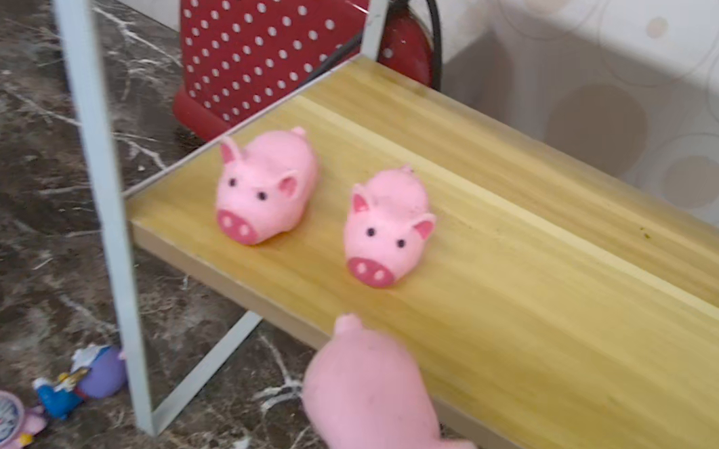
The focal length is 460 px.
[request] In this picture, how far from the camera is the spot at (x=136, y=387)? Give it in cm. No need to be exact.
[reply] 24 centimetres.
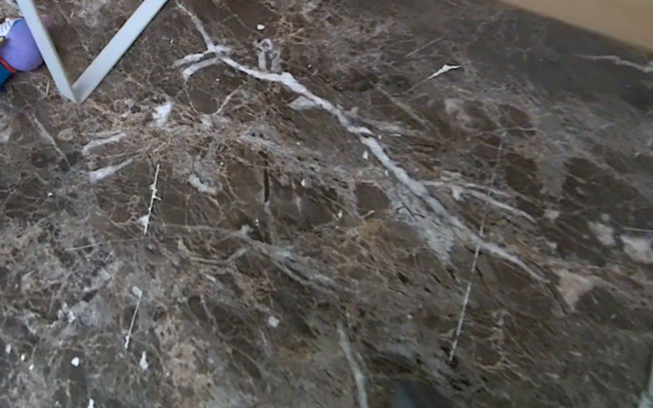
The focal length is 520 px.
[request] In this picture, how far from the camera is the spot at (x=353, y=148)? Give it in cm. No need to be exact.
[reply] 27 centimetres.
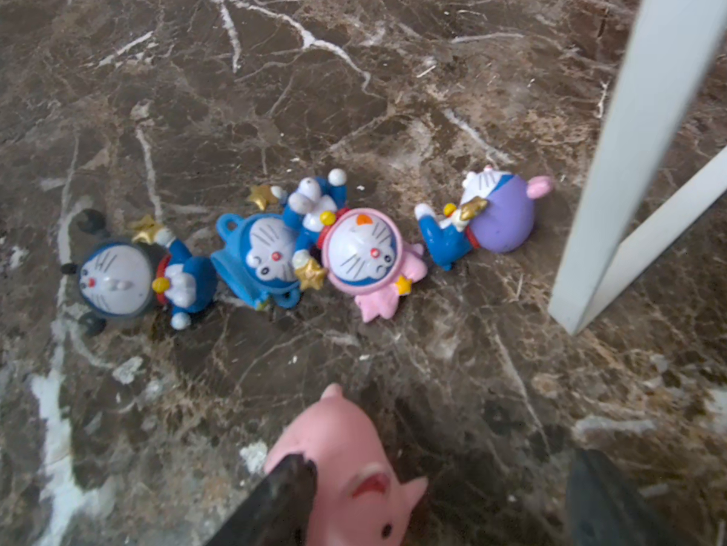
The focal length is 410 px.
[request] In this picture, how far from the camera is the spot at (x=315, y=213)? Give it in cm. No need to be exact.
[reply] 15 centimetres.
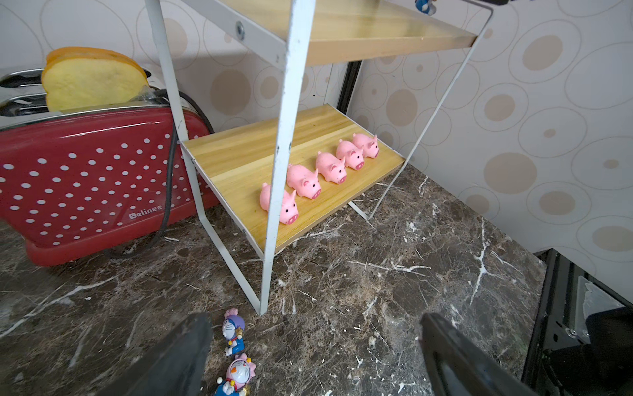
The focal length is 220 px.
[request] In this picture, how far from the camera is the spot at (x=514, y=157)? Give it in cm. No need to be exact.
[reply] 55 centimetres.
